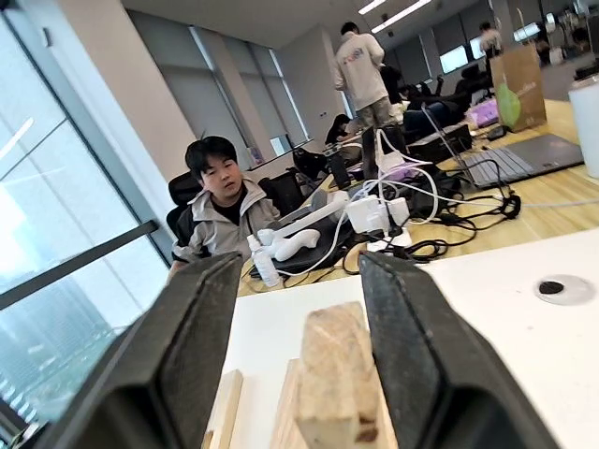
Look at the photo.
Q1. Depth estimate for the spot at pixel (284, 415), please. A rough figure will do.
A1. 0.30 m

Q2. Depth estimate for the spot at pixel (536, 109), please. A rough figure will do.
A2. 0.97 m

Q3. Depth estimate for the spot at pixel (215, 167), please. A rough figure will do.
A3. 1.08 m

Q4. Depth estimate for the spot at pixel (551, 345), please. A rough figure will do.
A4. 0.29 m

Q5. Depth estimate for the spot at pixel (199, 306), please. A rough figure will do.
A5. 0.06 m

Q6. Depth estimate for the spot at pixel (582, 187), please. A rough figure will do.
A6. 0.53 m

